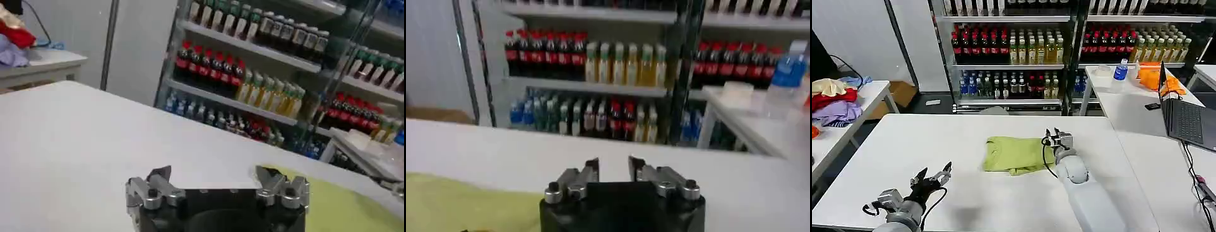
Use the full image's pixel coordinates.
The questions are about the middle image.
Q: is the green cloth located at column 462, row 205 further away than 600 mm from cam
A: No.
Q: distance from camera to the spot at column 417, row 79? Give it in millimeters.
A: It's 1865 mm away.
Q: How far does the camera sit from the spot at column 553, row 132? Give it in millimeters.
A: About 1239 mm from the camera.
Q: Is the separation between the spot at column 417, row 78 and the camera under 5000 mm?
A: Yes.
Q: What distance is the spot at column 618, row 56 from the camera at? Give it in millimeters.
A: It's 1070 mm away.
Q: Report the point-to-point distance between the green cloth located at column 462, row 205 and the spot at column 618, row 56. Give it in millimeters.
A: Close to 955 mm.
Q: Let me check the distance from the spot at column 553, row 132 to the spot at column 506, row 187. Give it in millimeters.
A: Straight line: 983 mm.
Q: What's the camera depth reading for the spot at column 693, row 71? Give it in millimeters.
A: Around 1062 mm.
